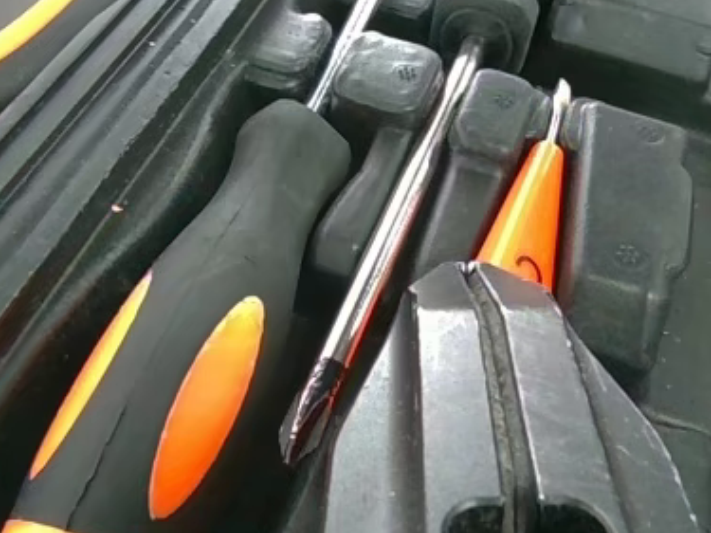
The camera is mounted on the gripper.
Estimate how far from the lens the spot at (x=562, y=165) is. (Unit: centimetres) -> About 12.7cm
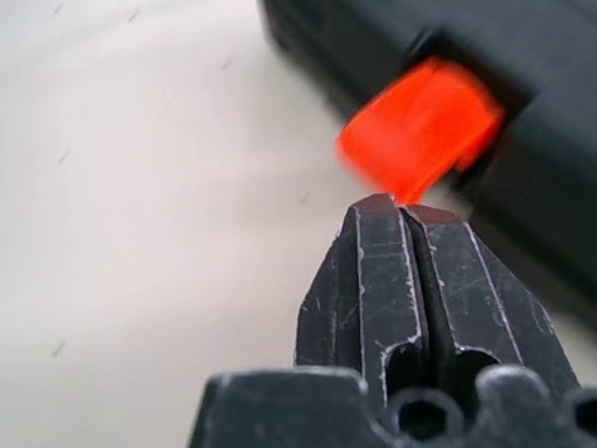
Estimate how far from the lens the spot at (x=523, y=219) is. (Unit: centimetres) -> About 16.1cm
